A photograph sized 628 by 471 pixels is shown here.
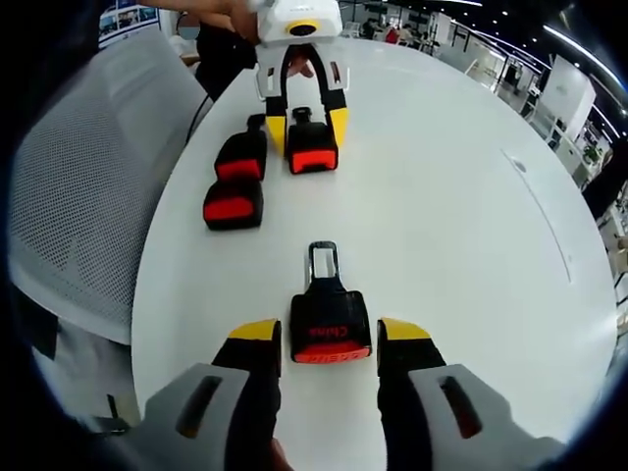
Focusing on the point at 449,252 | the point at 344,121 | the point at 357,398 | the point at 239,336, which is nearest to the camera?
the point at 239,336

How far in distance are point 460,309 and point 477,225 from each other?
0.354ft

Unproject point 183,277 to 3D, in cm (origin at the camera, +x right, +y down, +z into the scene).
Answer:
(-12.0, 3.7, 14.8)

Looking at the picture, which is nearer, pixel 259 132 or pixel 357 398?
pixel 357 398

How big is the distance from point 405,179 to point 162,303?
27.8cm

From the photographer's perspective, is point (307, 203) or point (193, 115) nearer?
point (307, 203)

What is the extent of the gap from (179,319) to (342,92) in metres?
0.262

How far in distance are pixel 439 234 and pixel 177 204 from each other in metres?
0.278

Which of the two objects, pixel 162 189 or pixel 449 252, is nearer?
pixel 449 252

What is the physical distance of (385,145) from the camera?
251 mm

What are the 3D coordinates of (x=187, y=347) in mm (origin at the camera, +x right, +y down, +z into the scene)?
(-103, 88, 118)

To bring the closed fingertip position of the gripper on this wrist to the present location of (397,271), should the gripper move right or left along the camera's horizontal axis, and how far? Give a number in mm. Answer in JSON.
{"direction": "right", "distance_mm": 59}

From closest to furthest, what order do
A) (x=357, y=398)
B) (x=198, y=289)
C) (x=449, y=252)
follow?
(x=357, y=398) < (x=198, y=289) < (x=449, y=252)

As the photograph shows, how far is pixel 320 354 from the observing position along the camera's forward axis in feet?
0.341

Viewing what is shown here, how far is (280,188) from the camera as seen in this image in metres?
0.201

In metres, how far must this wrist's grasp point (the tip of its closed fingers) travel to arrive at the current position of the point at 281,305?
0.039

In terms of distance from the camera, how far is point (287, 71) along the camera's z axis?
0.556ft

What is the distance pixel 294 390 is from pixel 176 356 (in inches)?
3.83

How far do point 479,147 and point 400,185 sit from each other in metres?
0.260

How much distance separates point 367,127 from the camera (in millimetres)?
274

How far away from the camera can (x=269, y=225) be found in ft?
0.586

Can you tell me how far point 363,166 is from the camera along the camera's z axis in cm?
22.5

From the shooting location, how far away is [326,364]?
12.3 cm

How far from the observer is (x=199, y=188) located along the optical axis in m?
0.201

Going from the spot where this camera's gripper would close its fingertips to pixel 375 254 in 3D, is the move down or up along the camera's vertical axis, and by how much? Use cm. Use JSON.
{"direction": "up", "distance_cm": 4.5}

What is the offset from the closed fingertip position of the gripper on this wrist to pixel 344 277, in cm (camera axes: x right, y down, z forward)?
(1.4, -2.9, 3.2)

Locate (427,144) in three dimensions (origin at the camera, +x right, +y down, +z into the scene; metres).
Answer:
(0.161, -0.137, 0.265)
